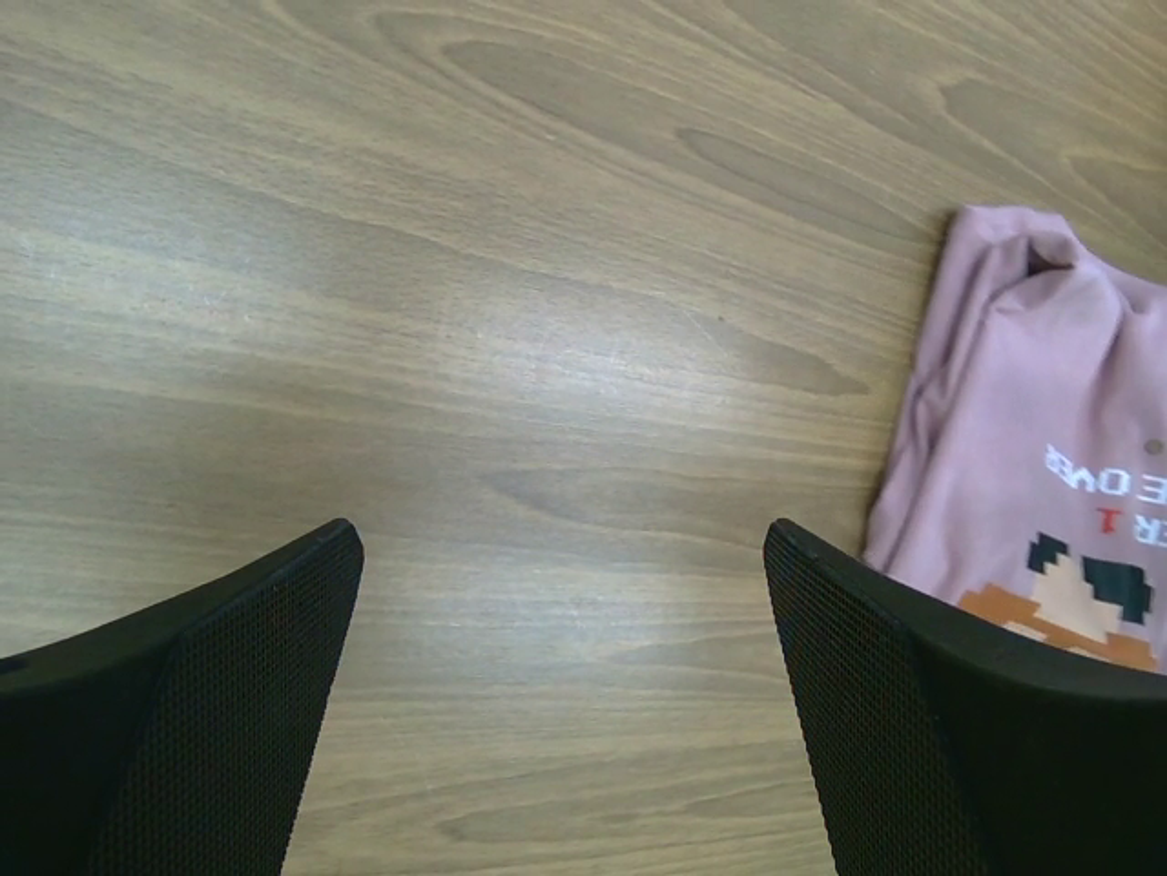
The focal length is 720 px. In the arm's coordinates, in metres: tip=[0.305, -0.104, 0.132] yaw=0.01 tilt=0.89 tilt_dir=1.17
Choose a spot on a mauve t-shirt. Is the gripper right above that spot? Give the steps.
Mauve t-shirt: at (1058, 457)
Where the gripper would land: (425, 476)
Error right in the image ≈ 0.324 m
Error up in the image ≈ -0.005 m (measured in the arm's xy plane; from this camera angle, the point appears above the landing spot)
Image right, in the arm's axes = (cos(yaw), sin(yaw)) = (cos(0.01), sin(0.01)) = (1.000, 0.010)
Image up, in the arm's axes = (-sin(yaw), cos(yaw)) = (-0.010, 1.000)
Move = error right × image right + error up × image up = 0.324 × (1.000, 0.010) + (-0.005) × (-0.010, 1.000) = (0.324, -0.002) m
New position = tip + move = (0.305, -0.104) + (0.324, -0.002) = (0.629, -0.106) m
Distance to move = √(0.324² + (-0.002)²) = 0.324 m
Lined up (within 0.02 m)? 0.324 ≥ 0.02, so no
